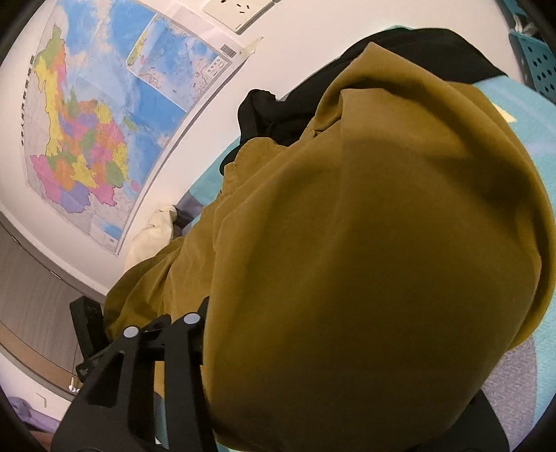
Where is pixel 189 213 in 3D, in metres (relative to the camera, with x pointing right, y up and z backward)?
(-0.233, 0.035, -0.525)

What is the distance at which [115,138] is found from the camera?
36.2cm

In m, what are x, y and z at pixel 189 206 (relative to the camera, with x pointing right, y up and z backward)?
(-0.231, 0.054, -0.519)

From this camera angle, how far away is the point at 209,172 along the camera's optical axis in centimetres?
44.8

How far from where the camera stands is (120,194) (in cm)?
50.0

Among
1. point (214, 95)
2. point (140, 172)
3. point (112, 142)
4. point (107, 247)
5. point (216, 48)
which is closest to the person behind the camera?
point (216, 48)

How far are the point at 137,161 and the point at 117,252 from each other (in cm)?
56.5

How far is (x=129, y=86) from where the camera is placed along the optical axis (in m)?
0.274

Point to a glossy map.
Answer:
[104,115]

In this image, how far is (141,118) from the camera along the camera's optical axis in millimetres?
335

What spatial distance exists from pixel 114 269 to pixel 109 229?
0.422m

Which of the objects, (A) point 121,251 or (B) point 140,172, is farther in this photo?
(A) point 121,251

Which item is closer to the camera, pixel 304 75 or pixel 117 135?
pixel 304 75

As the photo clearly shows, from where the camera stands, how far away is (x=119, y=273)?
0.914m

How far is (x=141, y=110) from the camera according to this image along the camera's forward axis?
0.321m

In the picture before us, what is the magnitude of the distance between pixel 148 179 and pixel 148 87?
247mm

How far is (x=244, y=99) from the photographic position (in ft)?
1.012

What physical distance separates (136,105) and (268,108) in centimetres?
28.7
